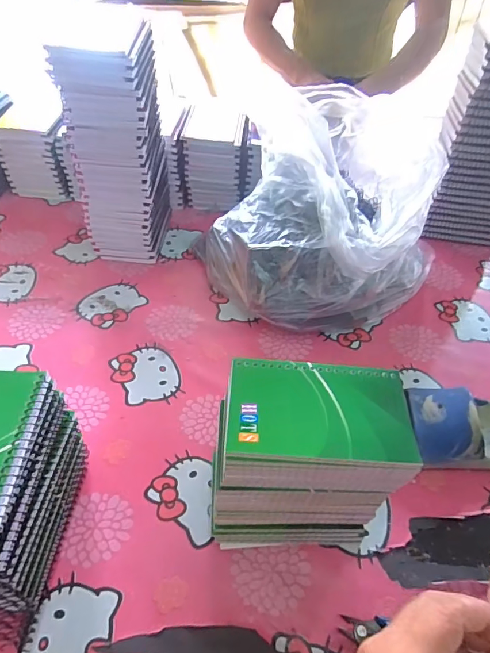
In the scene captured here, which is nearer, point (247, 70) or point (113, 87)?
point (113, 87)

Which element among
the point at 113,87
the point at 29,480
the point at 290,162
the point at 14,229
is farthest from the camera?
the point at 14,229

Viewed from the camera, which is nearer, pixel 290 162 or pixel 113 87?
pixel 113 87

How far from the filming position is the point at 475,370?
54.4 centimetres

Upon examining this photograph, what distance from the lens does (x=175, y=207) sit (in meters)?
0.748

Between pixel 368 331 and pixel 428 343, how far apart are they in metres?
0.077

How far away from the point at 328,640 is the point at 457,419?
0.225 metres

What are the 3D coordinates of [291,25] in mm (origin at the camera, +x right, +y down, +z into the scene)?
(124, -800, 1149)

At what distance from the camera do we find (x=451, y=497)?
0.421m

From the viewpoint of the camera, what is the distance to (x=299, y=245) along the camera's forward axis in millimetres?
502

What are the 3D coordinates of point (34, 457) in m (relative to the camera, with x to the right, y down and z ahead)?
(-0.153, 0.095, 0.314)

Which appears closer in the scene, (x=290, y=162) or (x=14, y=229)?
(x=290, y=162)

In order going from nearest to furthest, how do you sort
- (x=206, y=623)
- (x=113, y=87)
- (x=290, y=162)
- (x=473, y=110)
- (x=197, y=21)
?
(x=206, y=623) < (x=113, y=87) < (x=290, y=162) < (x=473, y=110) < (x=197, y=21)

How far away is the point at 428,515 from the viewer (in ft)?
1.346

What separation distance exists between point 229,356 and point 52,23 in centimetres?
162.6

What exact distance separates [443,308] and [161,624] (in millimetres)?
508

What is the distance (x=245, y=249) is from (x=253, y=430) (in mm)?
282

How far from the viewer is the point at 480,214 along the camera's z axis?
0.677 meters

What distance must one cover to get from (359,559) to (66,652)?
24.6 centimetres

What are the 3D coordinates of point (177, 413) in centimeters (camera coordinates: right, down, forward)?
(-7.4, 9.6, 47.6)

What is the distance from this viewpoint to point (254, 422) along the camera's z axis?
0.303 meters

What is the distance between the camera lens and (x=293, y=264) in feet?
1.666

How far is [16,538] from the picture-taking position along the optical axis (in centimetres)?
29.6
